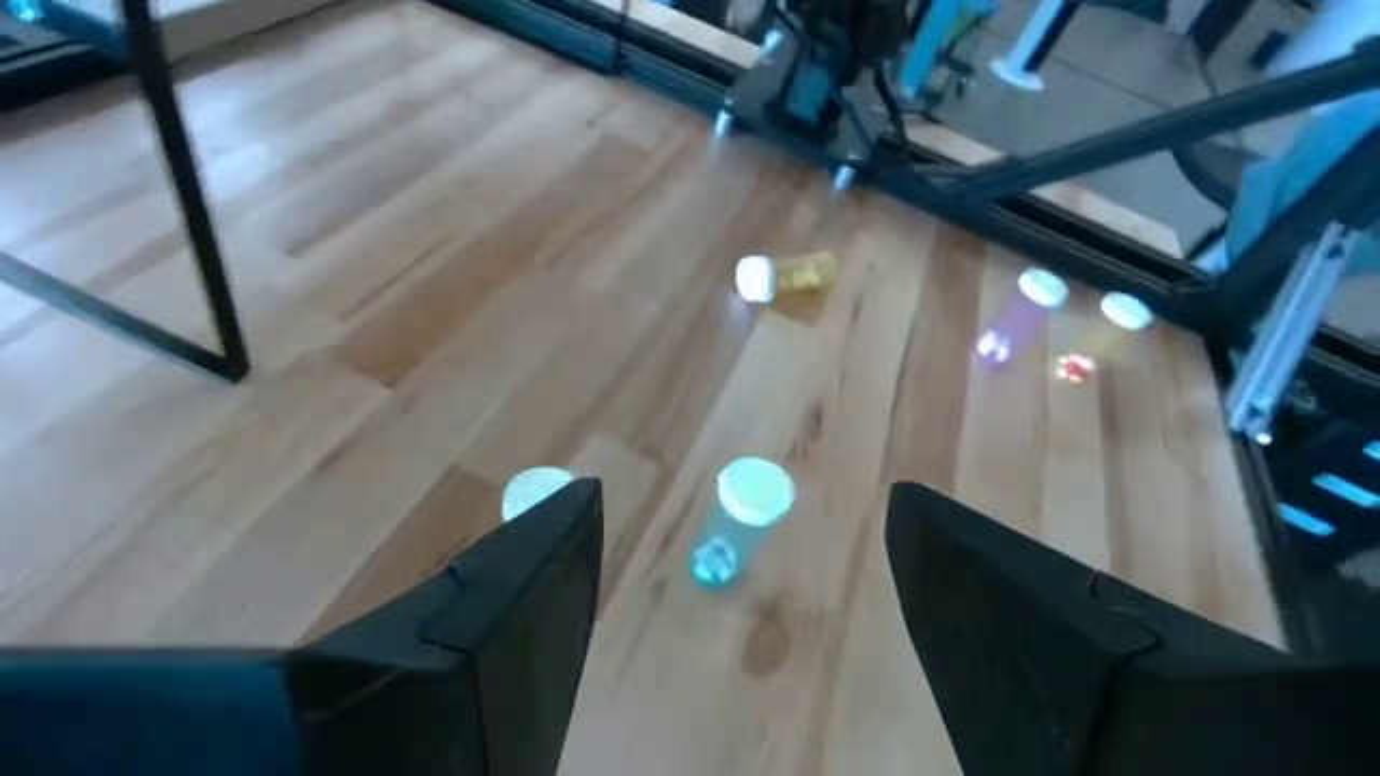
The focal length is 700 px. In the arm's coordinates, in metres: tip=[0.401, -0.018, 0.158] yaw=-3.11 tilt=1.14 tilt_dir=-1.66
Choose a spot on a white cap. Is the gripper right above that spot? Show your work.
White cap: at (755, 483)
Spot straight below the gripper: below the image
Offset right in the image ≈ 0.040 m
Offset up in the image ≈ 0.093 m
Image right, in the arm's axes = (cos(yaw), sin(yaw)) = (cos(-3.11), sin(-3.11)) = (-1.000, -0.032)
Image up, in the arm's axes = (-sin(yaw), cos(yaw)) = (0.032, -1.000)
Move = offset right * image right + offset up * image up = 0.040 * (-1.000, -0.032) + 0.093 * (0.032, -1.000) = (-0.037, -0.094) m
Goal = tip + move = (0.401, -0.018) + (-0.037, -0.094) = (0.364, -0.112) m
Length of the move = sqrt((-0.037)^2 + (-0.094)^2) = 0.101 m
Lined up (within 0.02 m)? 0.101 >= 0.02, so no
